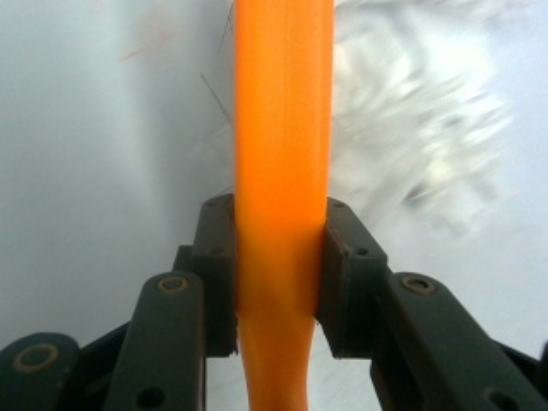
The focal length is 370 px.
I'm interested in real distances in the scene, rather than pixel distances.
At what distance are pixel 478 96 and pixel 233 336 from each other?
0.569 feet

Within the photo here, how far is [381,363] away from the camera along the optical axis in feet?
0.251

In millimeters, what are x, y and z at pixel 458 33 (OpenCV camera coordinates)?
(88, -83, 188)

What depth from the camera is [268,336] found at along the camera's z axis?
9.3 centimetres

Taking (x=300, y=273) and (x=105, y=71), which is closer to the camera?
(x=300, y=273)

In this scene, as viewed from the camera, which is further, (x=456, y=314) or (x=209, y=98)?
(x=209, y=98)

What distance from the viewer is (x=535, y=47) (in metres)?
0.197

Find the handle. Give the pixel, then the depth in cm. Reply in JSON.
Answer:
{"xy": [283, 103], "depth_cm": 8.2}

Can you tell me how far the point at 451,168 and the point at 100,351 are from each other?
172 millimetres

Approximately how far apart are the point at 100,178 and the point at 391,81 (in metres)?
0.139

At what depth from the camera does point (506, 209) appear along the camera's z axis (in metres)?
0.189

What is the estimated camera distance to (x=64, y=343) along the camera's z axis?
2.26 inches

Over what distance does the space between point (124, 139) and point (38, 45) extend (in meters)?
0.053

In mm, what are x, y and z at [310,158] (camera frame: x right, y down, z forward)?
(8, -11, 85)

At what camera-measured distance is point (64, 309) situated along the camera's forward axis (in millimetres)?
147

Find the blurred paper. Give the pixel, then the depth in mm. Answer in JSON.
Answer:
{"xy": [425, 129], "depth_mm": 182}

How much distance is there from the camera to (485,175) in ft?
0.617

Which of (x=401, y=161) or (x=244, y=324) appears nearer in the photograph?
(x=244, y=324)

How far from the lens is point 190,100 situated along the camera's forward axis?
160 millimetres
